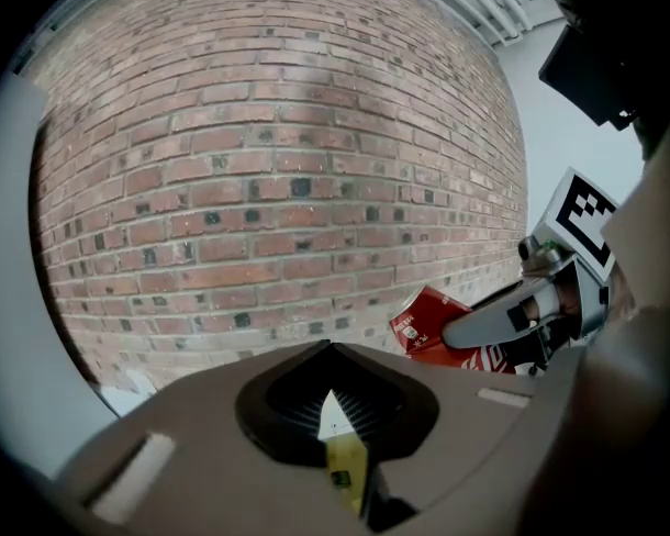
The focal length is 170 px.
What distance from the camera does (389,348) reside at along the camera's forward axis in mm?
557

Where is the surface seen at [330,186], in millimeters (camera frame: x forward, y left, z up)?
(342, 10, 181)

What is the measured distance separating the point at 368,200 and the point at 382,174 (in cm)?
8.2

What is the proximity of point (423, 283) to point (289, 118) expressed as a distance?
0.599m

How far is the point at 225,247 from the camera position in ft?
1.002

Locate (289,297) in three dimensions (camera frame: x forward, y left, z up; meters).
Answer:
(0.381, 0.107, -0.069)

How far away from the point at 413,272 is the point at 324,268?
0.290 metres

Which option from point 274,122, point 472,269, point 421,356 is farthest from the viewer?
point 472,269

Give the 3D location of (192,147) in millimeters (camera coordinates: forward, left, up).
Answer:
(225, 289, 245)

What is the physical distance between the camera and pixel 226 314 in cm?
34.1

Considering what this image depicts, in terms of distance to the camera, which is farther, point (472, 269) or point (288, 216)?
point (472, 269)

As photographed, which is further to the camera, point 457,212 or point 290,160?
point 457,212

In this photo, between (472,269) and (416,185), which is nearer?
(416,185)

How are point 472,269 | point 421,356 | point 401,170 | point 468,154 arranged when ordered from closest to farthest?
1. point 421,356
2. point 401,170
3. point 468,154
4. point 472,269

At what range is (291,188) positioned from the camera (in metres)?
0.318

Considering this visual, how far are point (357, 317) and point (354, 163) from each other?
1.335 feet

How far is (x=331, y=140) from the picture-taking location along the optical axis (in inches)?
12.34

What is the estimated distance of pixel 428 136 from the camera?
388mm

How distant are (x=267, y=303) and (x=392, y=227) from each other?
1.217 ft

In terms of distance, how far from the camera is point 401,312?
154 mm

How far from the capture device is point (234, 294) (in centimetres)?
33.7

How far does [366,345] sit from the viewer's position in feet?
1.675

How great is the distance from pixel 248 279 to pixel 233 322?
0.120 metres
